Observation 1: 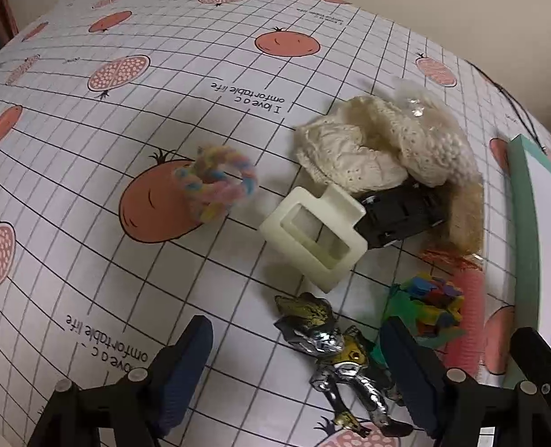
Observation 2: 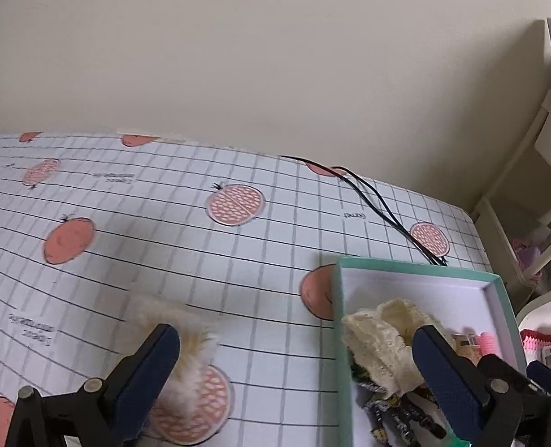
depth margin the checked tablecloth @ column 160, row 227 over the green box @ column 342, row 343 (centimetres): 7.8
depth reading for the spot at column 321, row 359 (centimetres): 20.5
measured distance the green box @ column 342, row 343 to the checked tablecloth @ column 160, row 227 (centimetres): 20.9
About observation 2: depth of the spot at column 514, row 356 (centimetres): 19.6
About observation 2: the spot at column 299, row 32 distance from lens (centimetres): 32.1
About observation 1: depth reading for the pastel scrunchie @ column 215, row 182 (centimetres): 15.6
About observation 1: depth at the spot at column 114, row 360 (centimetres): 13.1
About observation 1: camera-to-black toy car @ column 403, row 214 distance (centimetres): 15.7
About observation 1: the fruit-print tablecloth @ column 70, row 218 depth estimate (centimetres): 16.1
